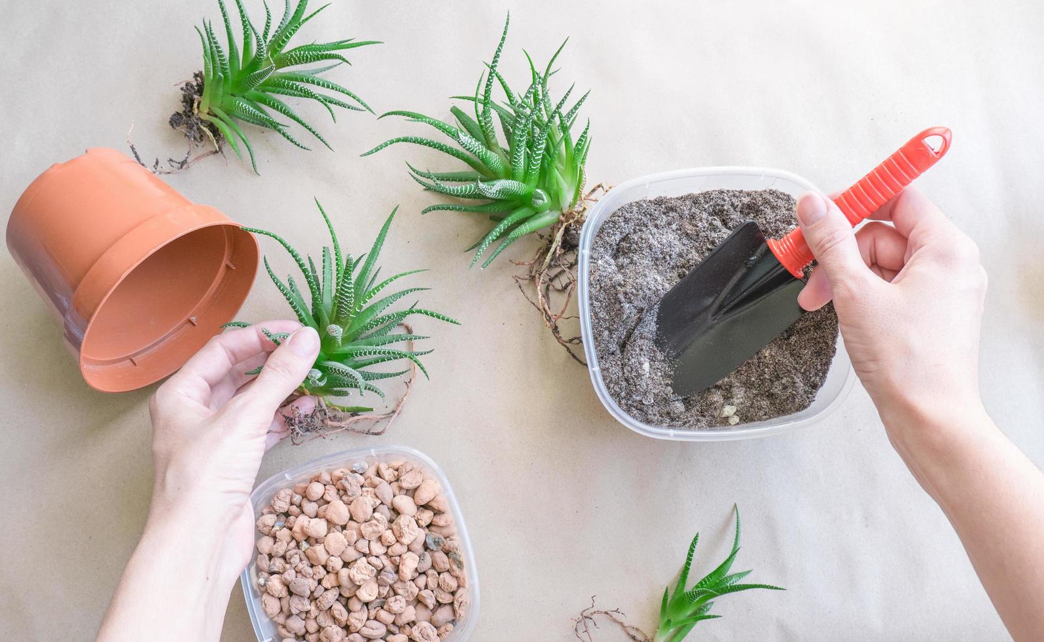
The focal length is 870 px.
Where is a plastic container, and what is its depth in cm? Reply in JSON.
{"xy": [680, 188], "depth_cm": 58.1}
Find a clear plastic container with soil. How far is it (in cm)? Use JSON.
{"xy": [652, 266], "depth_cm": 56.2}
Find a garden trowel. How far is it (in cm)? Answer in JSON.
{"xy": [764, 278], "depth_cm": 50.9}
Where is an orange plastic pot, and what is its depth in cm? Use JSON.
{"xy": [128, 266], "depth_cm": 47.7}
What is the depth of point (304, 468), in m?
0.574
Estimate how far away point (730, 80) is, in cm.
63.4
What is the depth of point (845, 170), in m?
0.626
